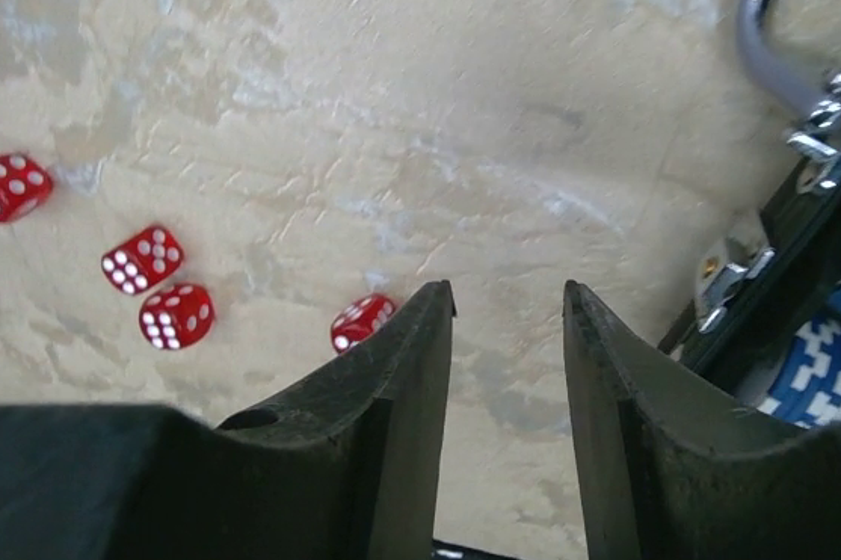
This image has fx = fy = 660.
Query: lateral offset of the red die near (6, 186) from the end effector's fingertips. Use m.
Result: Roughly 0.163 m left.
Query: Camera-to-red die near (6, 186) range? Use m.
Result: I'd say 0.213 m.
